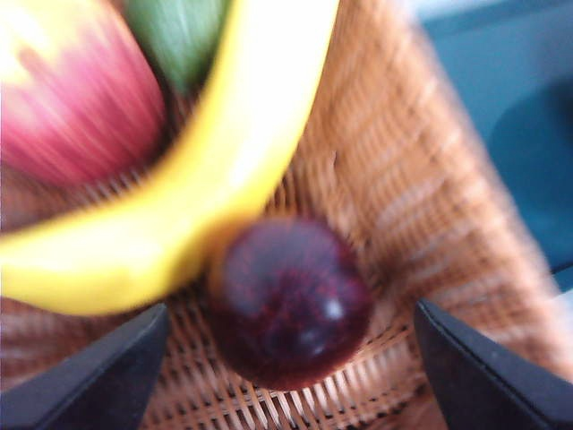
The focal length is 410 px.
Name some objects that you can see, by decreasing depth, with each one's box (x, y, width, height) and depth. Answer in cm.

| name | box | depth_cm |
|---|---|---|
| brown wicker basket | [1, 0, 572, 430] | 17.0 |
| green fruit | [125, 0, 104, 94] | 16.6 |
| yellow banana | [0, 0, 338, 314] | 14.9 |
| red yellow apple | [0, 0, 165, 185] | 13.6 |
| dark purple plum | [207, 218, 165, 173] | 12.1 |

